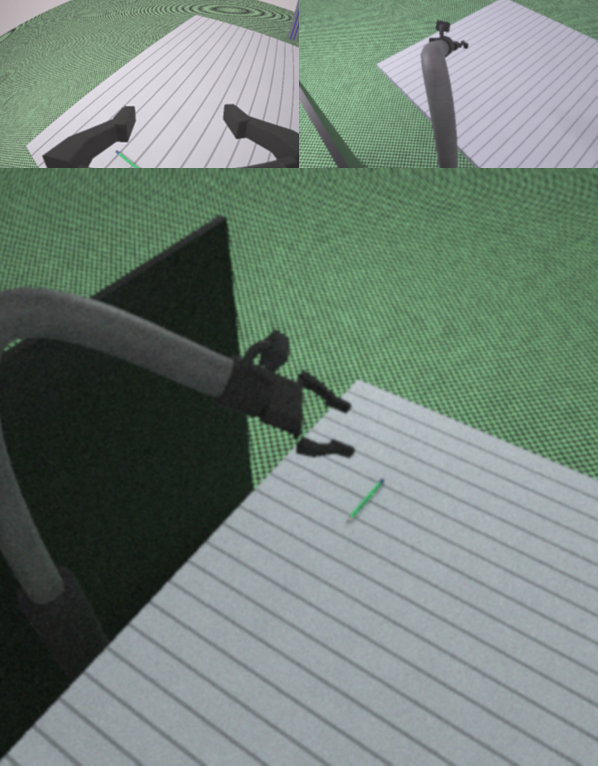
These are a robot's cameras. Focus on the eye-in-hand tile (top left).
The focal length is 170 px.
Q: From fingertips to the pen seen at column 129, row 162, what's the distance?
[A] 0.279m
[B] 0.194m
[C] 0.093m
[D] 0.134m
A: A
